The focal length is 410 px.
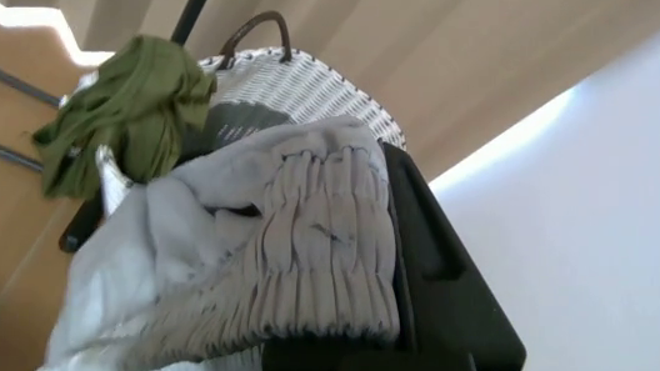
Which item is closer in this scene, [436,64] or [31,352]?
[31,352]

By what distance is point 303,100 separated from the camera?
2.429 ft

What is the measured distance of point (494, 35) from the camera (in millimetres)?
817

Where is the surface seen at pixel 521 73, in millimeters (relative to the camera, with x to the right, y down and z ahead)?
(420, -245, 867)

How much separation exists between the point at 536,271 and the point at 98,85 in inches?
33.34

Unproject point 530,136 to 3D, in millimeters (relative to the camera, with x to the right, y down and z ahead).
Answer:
(453, -109, 899)

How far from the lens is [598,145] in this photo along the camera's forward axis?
0.806 meters

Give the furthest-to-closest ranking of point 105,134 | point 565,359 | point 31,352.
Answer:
point 565,359 > point 31,352 > point 105,134

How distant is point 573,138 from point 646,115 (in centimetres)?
13.2

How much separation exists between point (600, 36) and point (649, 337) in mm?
569

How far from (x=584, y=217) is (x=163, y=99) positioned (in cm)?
80.3

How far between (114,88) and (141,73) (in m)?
0.032

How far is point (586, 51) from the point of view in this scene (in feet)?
2.610

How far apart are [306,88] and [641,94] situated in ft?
2.100

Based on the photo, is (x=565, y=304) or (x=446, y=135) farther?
(x=446, y=135)

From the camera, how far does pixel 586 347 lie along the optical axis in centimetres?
77.3

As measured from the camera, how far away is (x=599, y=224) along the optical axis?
2.589 feet

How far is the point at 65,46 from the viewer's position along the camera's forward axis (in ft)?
2.800

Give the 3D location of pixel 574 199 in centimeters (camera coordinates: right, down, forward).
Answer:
(50.5, 2.9, 82.4)

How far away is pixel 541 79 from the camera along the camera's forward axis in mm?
860

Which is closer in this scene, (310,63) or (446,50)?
(310,63)

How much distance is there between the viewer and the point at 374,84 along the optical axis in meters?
0.958

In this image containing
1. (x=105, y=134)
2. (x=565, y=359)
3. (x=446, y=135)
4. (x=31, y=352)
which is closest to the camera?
(x=105, y=134)
